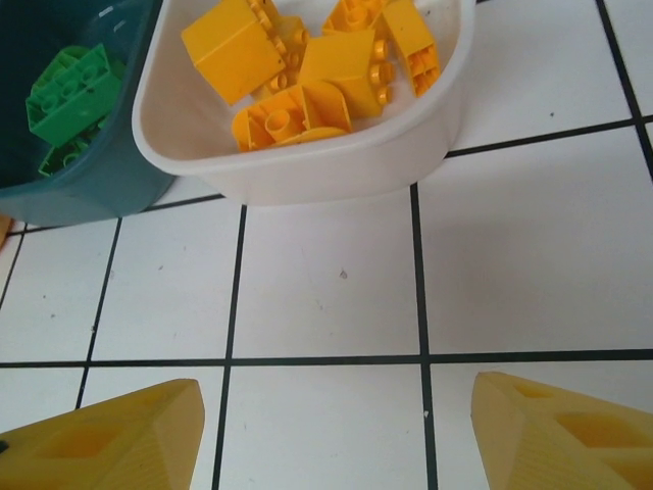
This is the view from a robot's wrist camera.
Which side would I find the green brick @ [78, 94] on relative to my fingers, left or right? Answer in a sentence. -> It's left for the green brick @ [78, 94].
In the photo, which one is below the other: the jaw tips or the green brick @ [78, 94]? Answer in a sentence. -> In the photo, the jaw tips are below the green brick @ [78, 94].
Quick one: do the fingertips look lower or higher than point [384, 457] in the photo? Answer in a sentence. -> The fingertips are higher in the photo.
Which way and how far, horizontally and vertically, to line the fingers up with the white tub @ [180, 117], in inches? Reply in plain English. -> 3.3 in left and 1.5 in up to line up with the white tub.
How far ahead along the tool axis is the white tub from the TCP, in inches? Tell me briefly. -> 6.5 in in the pointing direction.
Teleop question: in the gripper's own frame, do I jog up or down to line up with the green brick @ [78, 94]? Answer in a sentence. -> In the tool frame, the vertical direction toward the green brick @ [78, 94] is up.
